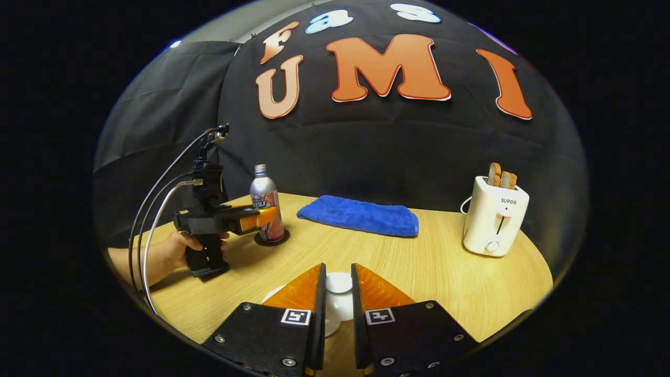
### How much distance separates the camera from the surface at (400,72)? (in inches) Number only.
12.9

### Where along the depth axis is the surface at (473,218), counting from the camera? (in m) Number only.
0.246

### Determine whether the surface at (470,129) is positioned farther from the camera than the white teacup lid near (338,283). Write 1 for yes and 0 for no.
1

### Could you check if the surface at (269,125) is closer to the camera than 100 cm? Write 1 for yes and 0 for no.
1

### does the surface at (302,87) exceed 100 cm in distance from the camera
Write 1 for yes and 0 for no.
0

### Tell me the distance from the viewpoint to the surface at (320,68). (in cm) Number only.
43.2

